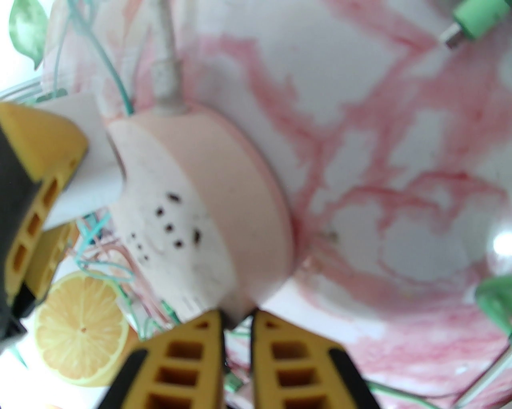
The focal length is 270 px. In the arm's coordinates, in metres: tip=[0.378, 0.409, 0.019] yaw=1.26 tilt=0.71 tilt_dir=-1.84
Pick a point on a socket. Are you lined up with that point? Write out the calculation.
Socket: pixel (200, 215)
Going straight down, the gripper lands at: (283, 288)
Error right in the picture ≈ -0.014 m
Error up in the picture ≈ 0.045 m
Picture right, in the arm's axes = (cos(yaw), sin(yaw)) = (cos(1.26), sin(1.26)) = (0.306, 0.952)
Picture up, in the arm's axes = (-sin(yaw), cos(yaw)) = (-0.952, 0.306)
Move = error right × picture right + error up × picture up = -0.014 × (0.306, 0.952) + 0.045 × (-0.952, 0.306) = (-0.047, 0.000) m
Goal = tip + move = (0.378, 0.409) + (-0.047, 0.000) = (0.331, 0.409) m
Distance to move = √((-0.047)² + 0.000²) = 0.047 m
Lined up (within 0.02 m)? 0.047 ≥ 0.02, so no
